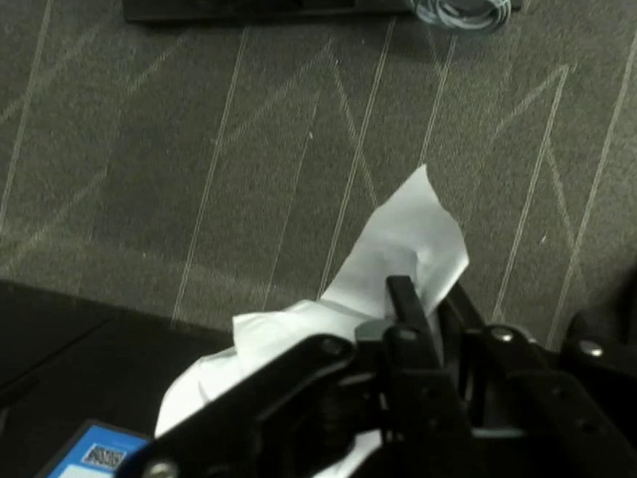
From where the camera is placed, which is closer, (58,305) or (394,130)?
(58,305)

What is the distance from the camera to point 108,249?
0.885 m

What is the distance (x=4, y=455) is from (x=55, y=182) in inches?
22.84

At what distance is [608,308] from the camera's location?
927 mm

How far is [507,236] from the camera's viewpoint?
0.910 m

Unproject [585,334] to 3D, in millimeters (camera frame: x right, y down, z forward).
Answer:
(448, 160, 886)

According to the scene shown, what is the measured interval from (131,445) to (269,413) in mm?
404

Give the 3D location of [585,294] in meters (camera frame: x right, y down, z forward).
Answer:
(0.468, 0.097, 0.923)

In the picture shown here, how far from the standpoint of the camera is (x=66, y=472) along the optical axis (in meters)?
0.390

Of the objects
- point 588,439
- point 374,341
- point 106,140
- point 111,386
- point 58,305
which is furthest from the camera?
point 106,140

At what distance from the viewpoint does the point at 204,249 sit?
890 mm

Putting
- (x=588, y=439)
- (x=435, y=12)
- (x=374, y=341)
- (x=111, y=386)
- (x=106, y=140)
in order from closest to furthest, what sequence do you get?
(x=588, y=439) < (x=374, y=341) < (x=111, y=386) < (x=435, y=12) < (x=106, y=140)

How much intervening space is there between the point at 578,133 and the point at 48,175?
2.914 ft

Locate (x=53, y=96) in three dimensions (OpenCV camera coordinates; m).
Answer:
(-0.426, -0.229, 0.865)

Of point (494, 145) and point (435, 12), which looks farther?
point (494, 145)

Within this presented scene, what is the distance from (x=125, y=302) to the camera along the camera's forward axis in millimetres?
892

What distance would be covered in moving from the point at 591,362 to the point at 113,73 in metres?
0.897

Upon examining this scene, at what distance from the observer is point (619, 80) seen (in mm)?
899

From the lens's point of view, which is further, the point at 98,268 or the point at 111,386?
the point at 98,268

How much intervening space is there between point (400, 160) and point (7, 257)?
66.7 cm

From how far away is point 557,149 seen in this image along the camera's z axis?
90.3 centimetres

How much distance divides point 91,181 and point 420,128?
551mm

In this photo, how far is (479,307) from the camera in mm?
917
